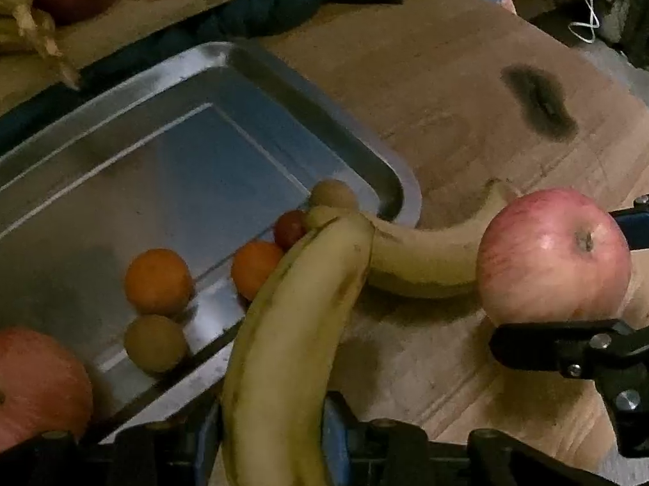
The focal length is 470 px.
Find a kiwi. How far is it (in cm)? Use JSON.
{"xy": [154, 341], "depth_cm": 20.7}
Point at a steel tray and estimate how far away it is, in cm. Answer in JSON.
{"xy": [189, 159], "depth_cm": 27.2}
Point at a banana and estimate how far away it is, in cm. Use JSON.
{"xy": [289, 336], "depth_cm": 13.8}
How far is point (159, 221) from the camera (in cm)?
25.5
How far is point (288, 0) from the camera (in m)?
0.325
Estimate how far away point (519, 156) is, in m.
0.274
